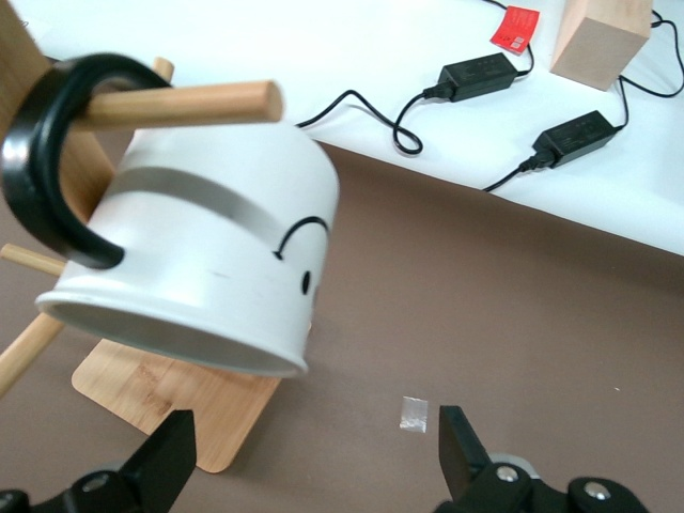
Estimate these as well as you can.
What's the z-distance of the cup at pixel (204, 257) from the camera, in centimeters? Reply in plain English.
The distance between the lens and the cup at pixel (204, 257) is 13.0 centimeters.

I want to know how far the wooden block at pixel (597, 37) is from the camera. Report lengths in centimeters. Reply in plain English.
Looking through the camera, the wooden block at pixel (597, 37) is about 59.2 centimeters away.

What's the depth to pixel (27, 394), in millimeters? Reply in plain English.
From where the picture was taken, pixel (27, 394) is about 358 millimeters away.

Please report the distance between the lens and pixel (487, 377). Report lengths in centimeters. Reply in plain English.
Along the camera's viewing axis, pixel (487, 377) is 41.3 centimeters out.

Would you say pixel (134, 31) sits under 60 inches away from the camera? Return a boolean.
true

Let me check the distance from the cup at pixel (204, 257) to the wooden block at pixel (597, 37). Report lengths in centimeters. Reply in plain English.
The wooden block at pixel (597, 37) lies at a distance from the cup at pixel (204, 257) of about 69.5 centimeters.

